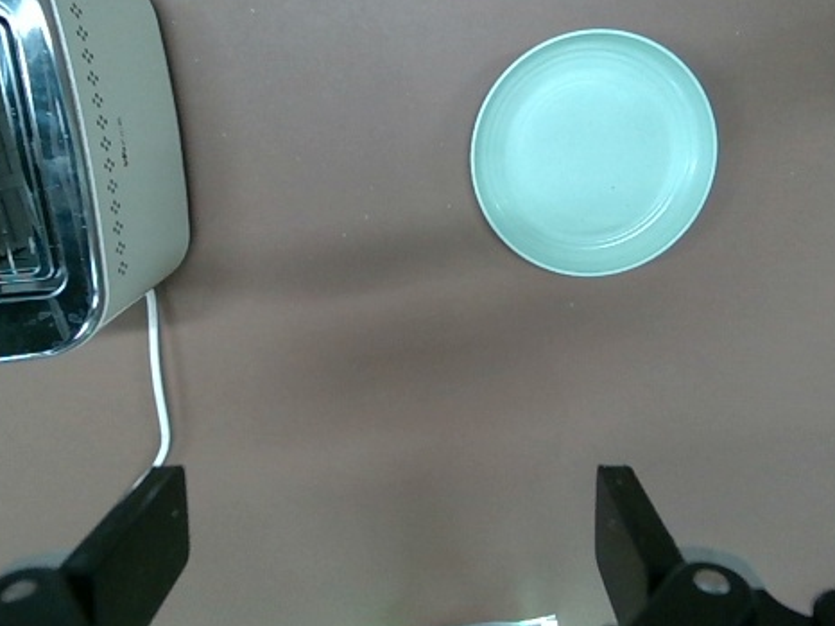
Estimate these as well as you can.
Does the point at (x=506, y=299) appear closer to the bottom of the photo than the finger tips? No.
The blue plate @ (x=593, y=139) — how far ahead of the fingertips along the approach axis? 418 millimeters.
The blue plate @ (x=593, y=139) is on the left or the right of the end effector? Right.
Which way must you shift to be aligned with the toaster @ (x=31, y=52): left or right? Left.
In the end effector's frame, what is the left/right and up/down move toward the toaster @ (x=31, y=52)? Left 214 millimeters and up 134 millimeters.
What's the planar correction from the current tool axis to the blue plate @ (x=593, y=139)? Right 138 millimeters and up 91 millimeters.
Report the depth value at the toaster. 380 millimeters.
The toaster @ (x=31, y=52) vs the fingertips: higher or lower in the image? Higher.
